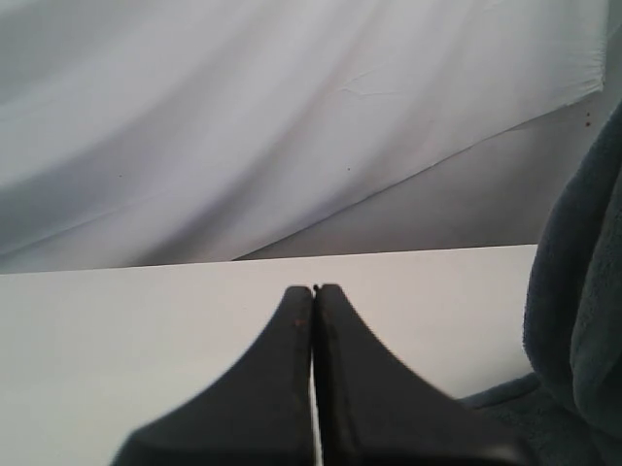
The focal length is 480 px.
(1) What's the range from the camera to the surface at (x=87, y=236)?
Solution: About 68.3 centimeters from the camera.
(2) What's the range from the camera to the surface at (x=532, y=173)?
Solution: About 75.4 centimeters from the camera.
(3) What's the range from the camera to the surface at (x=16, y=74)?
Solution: About 57.1 centimeters from the camera.
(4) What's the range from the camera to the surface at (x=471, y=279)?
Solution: About 47.4 centimeters from the camera.
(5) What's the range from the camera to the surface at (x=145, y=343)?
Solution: About 41.0 centimeters from the camera.
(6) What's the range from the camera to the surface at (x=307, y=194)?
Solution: About 71.4 centimeters from the camera.
